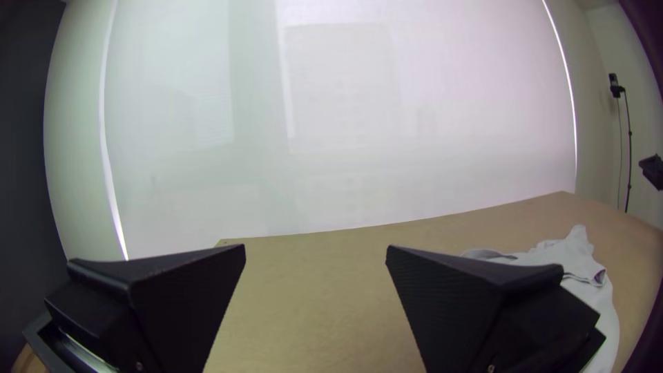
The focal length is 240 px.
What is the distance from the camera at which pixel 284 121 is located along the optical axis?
539 millimetres

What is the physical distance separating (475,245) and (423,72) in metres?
0.440

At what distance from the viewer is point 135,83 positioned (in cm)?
50.5

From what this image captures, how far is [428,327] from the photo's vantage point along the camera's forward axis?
6.8 cm

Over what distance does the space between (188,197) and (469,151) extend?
77.0 centimetres

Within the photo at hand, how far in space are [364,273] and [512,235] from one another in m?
0.343

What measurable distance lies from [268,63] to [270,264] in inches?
18.01

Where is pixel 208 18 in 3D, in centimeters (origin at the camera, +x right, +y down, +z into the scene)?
(-29.7, -47.2, 48.5)

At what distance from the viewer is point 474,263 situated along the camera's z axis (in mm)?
60

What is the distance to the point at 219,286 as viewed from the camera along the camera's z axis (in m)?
0.079

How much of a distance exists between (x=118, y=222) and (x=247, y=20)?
0.729m

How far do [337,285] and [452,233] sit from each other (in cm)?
29.0

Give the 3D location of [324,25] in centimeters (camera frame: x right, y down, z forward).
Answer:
(2.0, -41.3, 50.0)

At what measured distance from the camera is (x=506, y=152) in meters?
0.562

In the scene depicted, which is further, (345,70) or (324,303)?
(345,70)

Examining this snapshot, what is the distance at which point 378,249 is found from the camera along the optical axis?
1.459 feet

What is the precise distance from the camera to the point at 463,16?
49.0cm

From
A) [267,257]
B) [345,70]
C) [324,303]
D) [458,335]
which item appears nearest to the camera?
[458,335]

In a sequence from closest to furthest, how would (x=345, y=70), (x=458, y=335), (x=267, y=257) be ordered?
1. (x=458, y=335)
2. (x=267, y=257)
3. (x=345, y=70)

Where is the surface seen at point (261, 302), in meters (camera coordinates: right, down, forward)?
(-0.079, 0.164, 0.311)

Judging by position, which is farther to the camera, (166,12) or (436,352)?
(166,12)

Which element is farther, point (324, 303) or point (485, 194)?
point (485, 194)

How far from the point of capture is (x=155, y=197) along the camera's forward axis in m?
0.560
